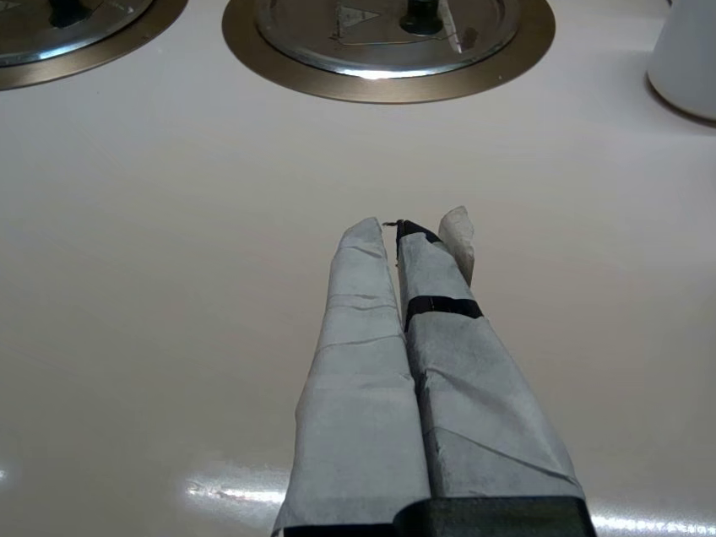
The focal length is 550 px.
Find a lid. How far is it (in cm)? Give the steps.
Location: (375, 17)
Edges: (256, 17), (518, 17)
Apparent span = 518 − 256 = 262 px
True span ≈ 22.6 cm
Distance = focal length × true span ÷ apparent span = 550 × 22.6 ÷ 262 = 47.4 cm
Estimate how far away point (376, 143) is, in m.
0.368
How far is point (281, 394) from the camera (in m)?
0.249
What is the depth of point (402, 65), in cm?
41.9
